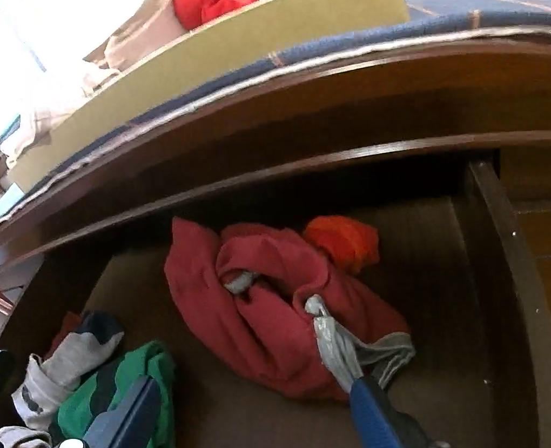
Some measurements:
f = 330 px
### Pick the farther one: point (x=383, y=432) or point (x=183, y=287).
point (x=183, y=287)

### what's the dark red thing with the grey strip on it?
it's a crumpled piece of clothing or cloth.

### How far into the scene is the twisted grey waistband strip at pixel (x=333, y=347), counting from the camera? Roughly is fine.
15 cm

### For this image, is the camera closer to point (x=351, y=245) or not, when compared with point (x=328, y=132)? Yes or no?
no

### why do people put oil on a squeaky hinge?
oil cuts the friction between the metal parts, so the hinge moves smoothly and quietly.

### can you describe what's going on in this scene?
a camera is looking into a dark brown wooden drawer or compartment with some crumpled clothes inside. there's a ledge above it with more fabric on top, and the tips of a gripper poke in at the bottom.

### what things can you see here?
i can see a dark wooden drawer, a dark red cloth, a bright orange-red bundle, a green and black cloth, a grey and dark cloth, some fabric on the ledge above, and gripper tips.

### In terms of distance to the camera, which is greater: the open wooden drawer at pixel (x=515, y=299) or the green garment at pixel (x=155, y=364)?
the green garment

